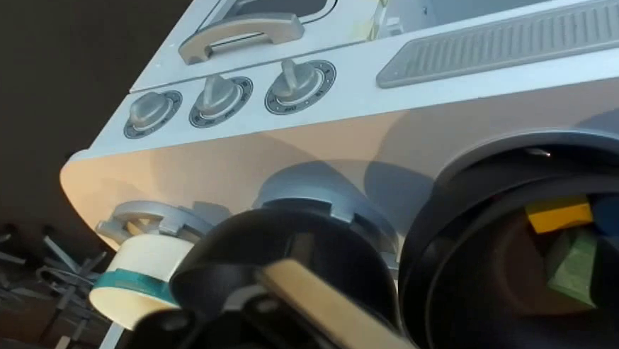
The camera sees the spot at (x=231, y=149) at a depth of 386mm.
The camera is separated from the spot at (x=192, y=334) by 99mm.
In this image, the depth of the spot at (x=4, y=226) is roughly 3672mm.
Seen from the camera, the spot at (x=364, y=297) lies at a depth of 315mm.
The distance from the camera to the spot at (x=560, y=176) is 266mm.
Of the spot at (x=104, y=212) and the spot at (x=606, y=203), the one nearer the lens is the spot at (x=606, y=203).
